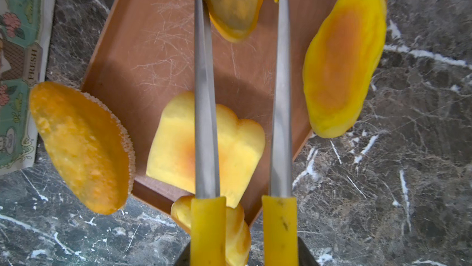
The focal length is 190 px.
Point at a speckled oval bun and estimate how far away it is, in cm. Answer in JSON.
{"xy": [79, 148], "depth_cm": 15.4}
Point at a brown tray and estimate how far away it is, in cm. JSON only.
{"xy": [152, 47], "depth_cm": 18.9}
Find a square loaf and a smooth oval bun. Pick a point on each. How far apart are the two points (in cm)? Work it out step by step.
Square loaf: at (239, 153), depth ~ 16.3 cm
Smooth oval bun: at (343, 61), depth ~ 16.0 cm
Difference across the image ~ 11.5 cm
Depth difference = 16.3 - 16.0 = 0.3 cm
Straight-line distance = sqrt(difference across the image**2 + depth difference**2) = sqrt(11.5**2 + 0.3**2) = 11.5 cm
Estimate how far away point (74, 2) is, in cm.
18.2
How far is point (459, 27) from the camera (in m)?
0.200
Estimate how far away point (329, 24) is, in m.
0.169
